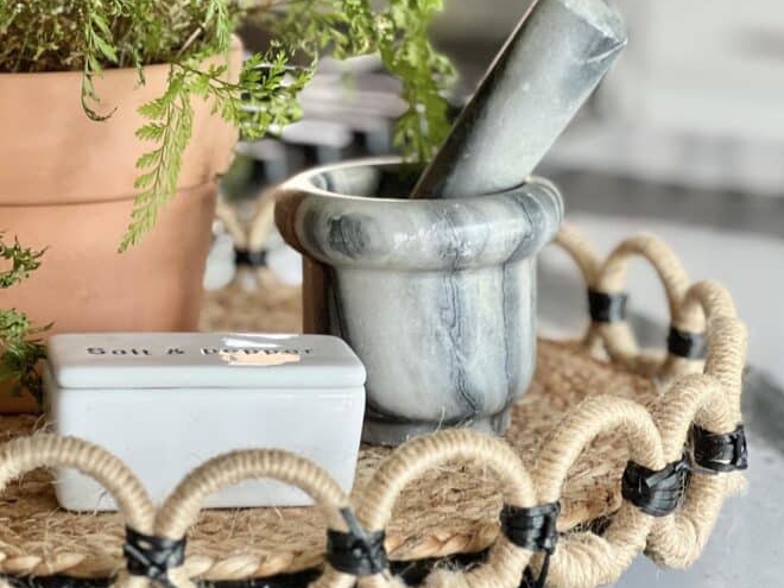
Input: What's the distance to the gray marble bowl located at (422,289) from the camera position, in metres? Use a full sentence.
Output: From the viewpoint of this photo, the gray marble bowl located at (422,289) is 0.978 metres away.
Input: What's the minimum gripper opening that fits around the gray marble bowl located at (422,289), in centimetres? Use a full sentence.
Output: The gray marble bowl located at (422,289) is approximately 11.9 centimetres in width.
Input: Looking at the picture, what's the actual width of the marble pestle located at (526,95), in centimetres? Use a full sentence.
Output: The width of the marble pestle located at (526,95) is 3.9 centimetres.
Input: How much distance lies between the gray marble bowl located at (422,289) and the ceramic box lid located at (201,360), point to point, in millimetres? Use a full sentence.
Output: The distance of the gray marble bowl located at (422,289) from the ceramic box lid located at (201,360) is about 113 millimetres.
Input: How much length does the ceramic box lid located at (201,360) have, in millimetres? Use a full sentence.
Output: The length of the ceramic box lid located at (201,360) is about 116 millimetres.
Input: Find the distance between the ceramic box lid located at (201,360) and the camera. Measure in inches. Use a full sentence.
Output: From the lens, the ceramic box lid located at (201,360) is about 35.6 inches away.
